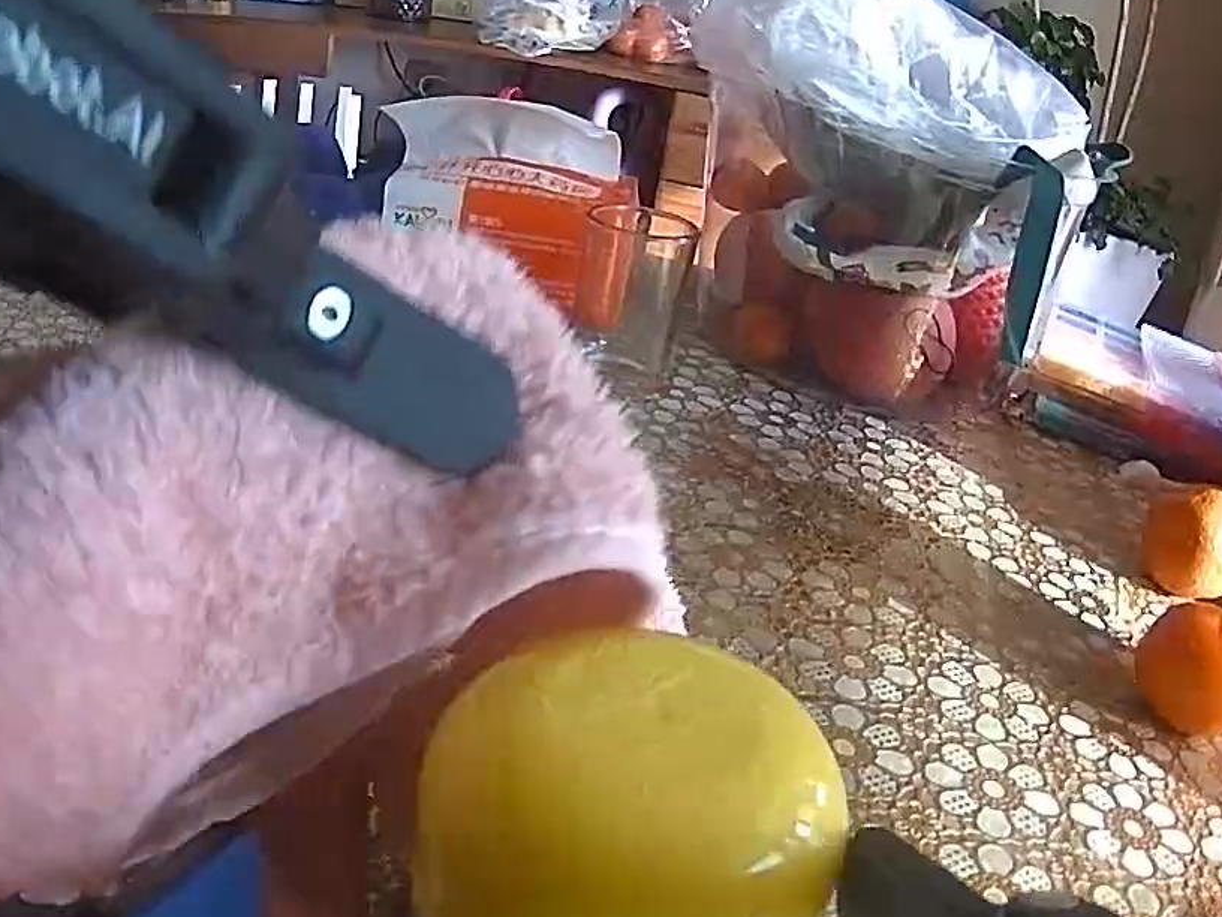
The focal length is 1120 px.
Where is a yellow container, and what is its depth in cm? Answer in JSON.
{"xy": [628, 806], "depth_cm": 12.1}
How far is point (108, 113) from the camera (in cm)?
7.2
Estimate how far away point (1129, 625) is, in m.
0.419
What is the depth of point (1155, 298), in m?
1.665
